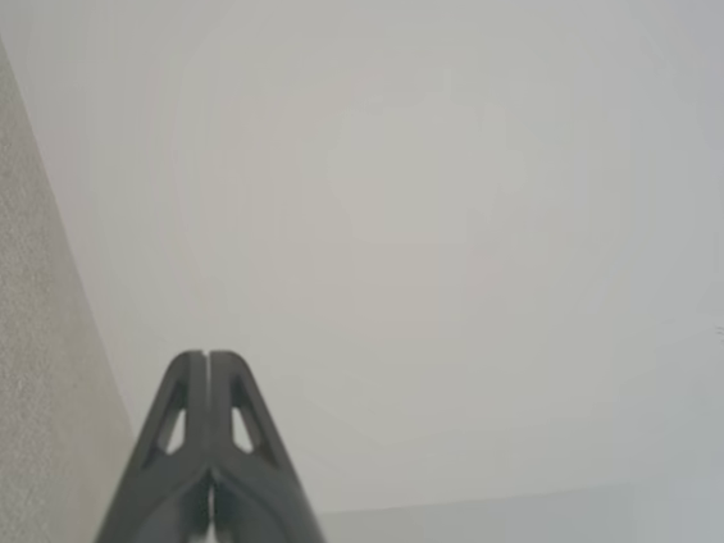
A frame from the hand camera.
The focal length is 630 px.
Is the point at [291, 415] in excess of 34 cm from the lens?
Yes
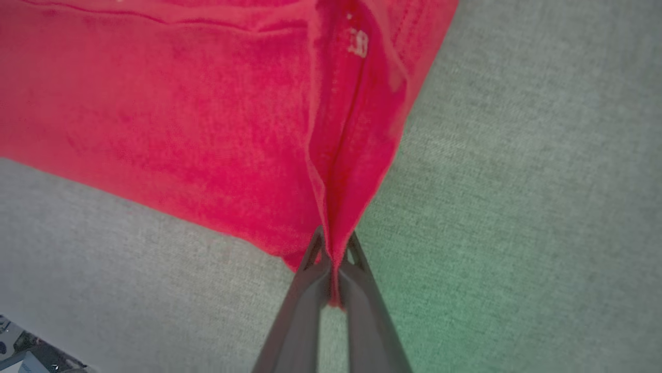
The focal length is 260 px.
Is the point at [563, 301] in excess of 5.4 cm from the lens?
Yes
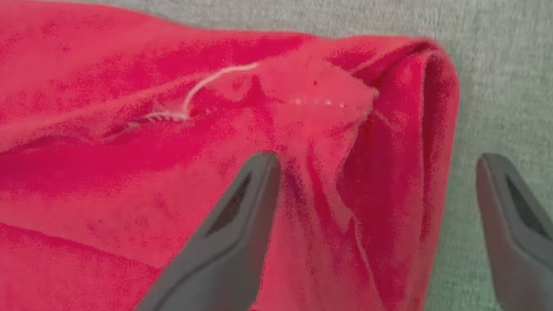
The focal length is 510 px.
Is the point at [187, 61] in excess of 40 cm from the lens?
No
